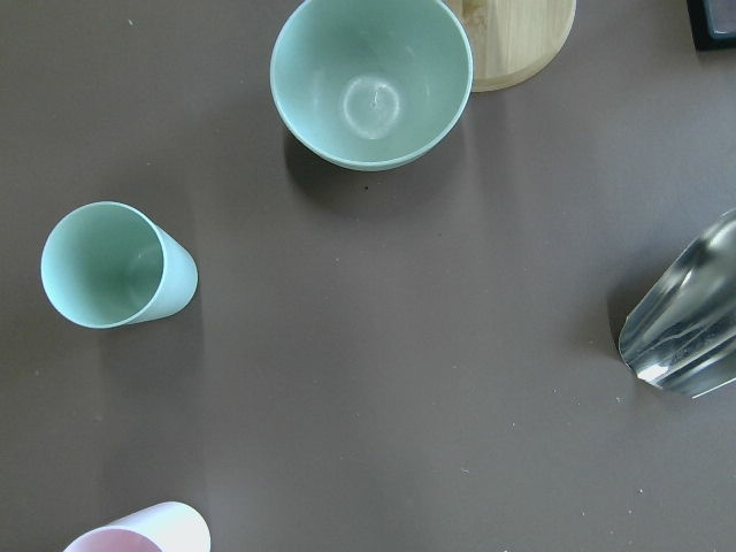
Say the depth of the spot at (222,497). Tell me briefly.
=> Roughly 376 mm from the viewpoint.
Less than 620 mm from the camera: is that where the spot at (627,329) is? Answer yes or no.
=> Yes
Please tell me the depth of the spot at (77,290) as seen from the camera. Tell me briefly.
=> Its depth is about 340 mm.
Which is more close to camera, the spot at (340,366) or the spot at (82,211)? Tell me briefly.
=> The closer one is the spot at (82,211).
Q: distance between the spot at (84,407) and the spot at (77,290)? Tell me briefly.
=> 102 mm or so.
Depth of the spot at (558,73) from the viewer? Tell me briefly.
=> About 406 mm.
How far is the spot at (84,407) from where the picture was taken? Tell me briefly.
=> I'd say 388 mm.
